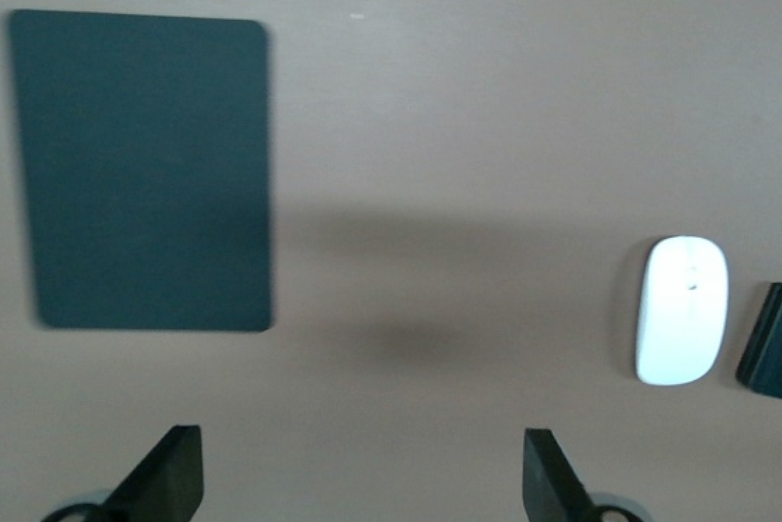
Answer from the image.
the mouse at (682, 315) left/right of gripper: right
distance from camera to the mouse at (682, 315): 38.5 cm
